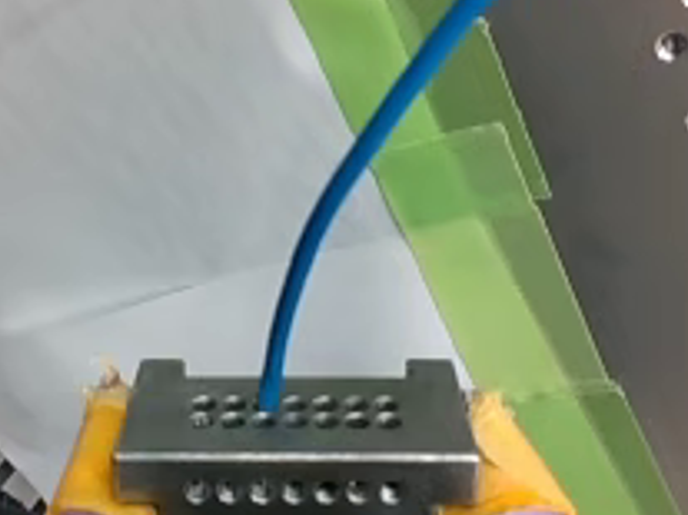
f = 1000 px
<question>At what distance from the camera does the green tape at x=466, y=174 appear? Use cm. Format: JSON</question>
<answer>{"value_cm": 26.8}</answer>
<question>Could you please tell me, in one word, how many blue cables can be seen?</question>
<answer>One</answer>
<question>What's the 3D distance point x=314, y=64 to the green tape at x=466, y=174? Use cm. Format: JSON</question>
<answer>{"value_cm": 5.0}</answer>
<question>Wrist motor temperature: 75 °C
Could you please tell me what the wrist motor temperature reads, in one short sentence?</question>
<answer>The wrist motor temperature reads 75 °C.</answer>
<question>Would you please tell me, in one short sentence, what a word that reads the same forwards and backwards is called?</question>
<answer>It is called a palindrome.</answer>
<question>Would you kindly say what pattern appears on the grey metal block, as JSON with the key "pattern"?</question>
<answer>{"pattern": "rows of round holes"}</answer>
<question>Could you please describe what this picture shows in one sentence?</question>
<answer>A blue cable runs down to a grey metal block held between yellow gripper fingers, with a white sheet, overlapping green strips and a dark grey surface behind it.</answer>
